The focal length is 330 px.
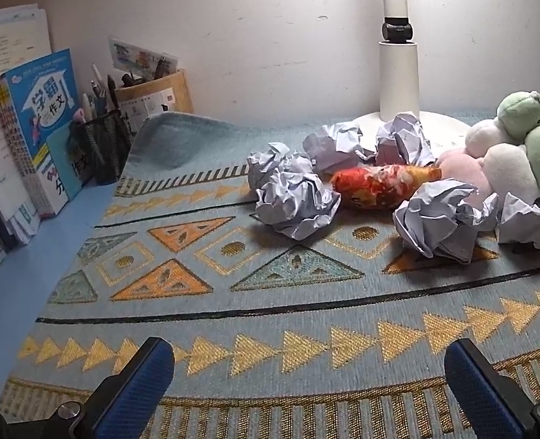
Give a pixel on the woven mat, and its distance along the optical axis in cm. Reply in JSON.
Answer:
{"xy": [213, 317], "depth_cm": 19.5}

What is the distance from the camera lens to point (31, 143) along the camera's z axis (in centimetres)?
33.1

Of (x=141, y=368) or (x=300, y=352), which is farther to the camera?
(x=300, y=352)

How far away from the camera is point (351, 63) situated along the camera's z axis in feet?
1.296

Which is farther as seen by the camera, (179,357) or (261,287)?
(261,287)

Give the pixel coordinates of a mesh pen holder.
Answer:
(103,147)

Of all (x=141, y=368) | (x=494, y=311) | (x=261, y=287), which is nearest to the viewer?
(x=141, y=368)

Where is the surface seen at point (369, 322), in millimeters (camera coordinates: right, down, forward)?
(54, 56, 169)

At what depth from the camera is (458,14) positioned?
0.332 metres

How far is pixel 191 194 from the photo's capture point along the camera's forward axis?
0.337m

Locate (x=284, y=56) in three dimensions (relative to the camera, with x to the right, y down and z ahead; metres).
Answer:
(0.015, -0.215, 0.398)

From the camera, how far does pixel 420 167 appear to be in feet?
0.714

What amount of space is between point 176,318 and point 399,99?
325 mm

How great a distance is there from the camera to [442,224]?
16.7 centimetres

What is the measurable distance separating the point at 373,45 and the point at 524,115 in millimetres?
260

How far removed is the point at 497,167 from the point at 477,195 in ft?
0.084

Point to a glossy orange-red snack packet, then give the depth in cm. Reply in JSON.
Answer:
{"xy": [383, 180], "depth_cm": 22.8}

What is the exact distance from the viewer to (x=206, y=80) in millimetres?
421

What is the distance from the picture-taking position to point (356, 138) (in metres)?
0.288
